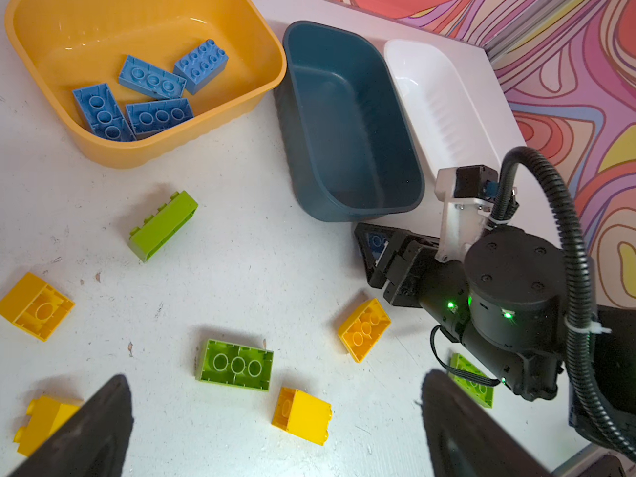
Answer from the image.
With the yellow container near (148, 12) and the green brick near (148, 239) compared, the object at the smaller distance from the fingertips is the green brick.
Horizontal move in the image needed to bring the yellow container near (148, 12) to the teal-blue container near (356, 173): right.
From the blue brick near (203, 63), the jaws are off to the right as seen in the photo.
In image terms, the vertical direction the green brick near (148, 239) must move to reach the blue brick near (203, 63) is up.
